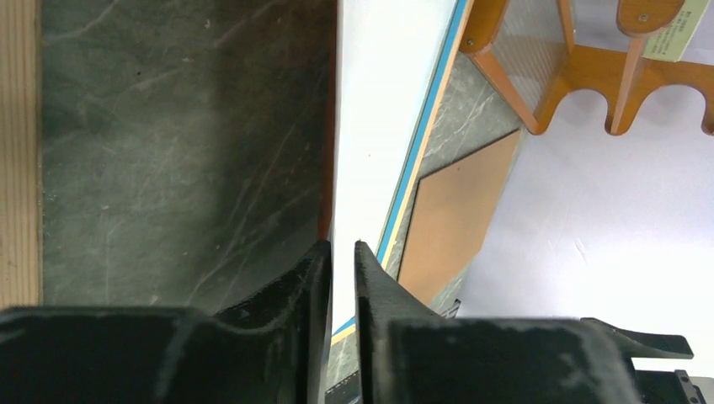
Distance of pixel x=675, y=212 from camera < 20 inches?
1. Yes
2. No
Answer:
2
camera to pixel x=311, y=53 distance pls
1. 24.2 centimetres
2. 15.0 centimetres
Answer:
1
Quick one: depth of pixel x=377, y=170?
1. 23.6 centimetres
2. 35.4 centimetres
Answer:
2
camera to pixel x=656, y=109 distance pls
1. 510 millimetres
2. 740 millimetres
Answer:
2
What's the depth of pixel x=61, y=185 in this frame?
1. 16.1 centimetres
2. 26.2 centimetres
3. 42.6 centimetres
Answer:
1
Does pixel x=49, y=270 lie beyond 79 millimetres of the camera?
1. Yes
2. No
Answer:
1
